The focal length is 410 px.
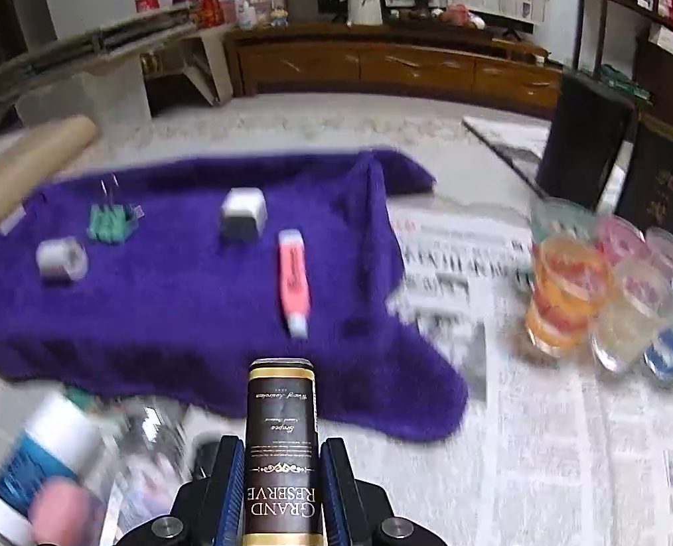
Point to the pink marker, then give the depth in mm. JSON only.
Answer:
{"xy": [295, 282], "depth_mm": 239}

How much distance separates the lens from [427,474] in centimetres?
16.6

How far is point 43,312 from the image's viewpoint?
24.4cm

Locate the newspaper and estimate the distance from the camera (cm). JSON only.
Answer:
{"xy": [606, 477], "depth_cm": 15.6}

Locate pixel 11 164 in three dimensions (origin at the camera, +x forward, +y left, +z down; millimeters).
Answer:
(417, 429, -175)

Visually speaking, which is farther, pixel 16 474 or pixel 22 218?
pixel 22 218

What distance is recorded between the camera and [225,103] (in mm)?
1974

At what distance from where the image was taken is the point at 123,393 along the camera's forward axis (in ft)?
0.624

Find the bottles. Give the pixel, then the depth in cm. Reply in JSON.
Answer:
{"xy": [35, 477], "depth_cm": 12.5}

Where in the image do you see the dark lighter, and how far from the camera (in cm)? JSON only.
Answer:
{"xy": [282, 471], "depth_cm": 10.5}

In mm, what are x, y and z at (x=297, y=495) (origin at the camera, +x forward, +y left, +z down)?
(100, 10, 61)

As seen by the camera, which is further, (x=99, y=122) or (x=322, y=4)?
(x=322, y=4)

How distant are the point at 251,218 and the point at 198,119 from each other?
0.357m

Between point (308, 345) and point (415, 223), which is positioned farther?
point (415, 223)

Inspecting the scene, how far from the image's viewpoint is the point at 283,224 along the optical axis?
1.000 feet

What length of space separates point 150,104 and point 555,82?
2.170m

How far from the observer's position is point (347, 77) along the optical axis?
1.901 m

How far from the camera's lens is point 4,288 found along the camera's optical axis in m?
0.263

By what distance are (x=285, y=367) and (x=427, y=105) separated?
1971mm

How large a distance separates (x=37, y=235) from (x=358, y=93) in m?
1.913

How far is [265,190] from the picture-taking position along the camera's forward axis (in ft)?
1.118
